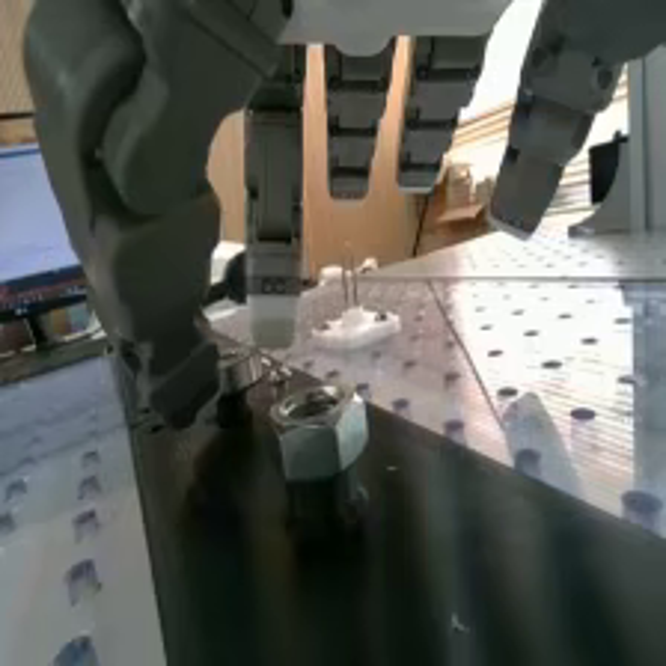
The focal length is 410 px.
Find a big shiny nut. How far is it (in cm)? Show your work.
Location: (322, 432)
Edges: (312, 388), (332, 478)
Span in pixels = √((332 - 312)² + (478 - 388)²) = 92 px
Physical span ≈ 1.8 cm
Depth = focal length · physical span / span in pixels = 410 · 1.8 / 92 = 8.0 cm
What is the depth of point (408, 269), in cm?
44.5
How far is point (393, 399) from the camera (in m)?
0.145
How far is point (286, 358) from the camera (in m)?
0.221
